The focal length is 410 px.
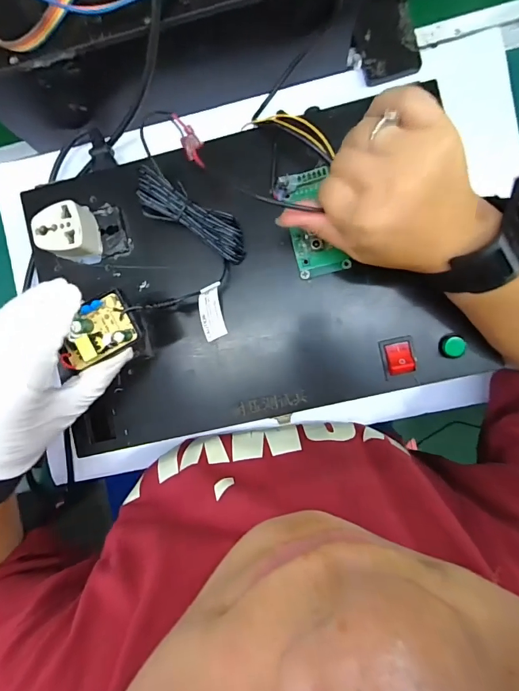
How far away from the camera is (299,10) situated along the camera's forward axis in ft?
0.955

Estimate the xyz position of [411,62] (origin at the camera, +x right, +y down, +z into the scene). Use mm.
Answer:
(136, -252, 364)

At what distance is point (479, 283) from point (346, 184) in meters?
0.107

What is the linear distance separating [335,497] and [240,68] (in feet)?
1.099

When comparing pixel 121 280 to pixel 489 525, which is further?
pixel 121 280

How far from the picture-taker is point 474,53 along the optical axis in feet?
1.235

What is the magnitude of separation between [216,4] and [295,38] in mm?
66

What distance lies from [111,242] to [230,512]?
22.8 cm

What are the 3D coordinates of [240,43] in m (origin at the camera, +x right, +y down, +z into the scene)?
(-0.014, -0.229, 0.309)

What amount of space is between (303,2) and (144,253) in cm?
21.3

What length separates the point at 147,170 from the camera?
0.310 m

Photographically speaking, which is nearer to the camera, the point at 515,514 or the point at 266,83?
the point at 515,514

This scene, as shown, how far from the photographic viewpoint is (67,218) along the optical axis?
1.000 feet

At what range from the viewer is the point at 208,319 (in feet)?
1.034

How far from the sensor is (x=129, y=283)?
33.3 cm

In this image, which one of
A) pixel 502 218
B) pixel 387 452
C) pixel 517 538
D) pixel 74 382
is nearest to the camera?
pixel 517 538

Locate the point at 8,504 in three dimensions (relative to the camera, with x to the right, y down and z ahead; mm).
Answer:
(-199, 126, 323)

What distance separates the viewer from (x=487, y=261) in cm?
24.4

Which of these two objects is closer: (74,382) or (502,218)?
(502,218)

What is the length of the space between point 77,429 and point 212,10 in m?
0.328

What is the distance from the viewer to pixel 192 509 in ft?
0.919

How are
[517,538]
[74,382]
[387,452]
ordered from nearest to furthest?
[517,538]
[74,382]
[387,452]

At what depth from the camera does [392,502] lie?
25.0cm
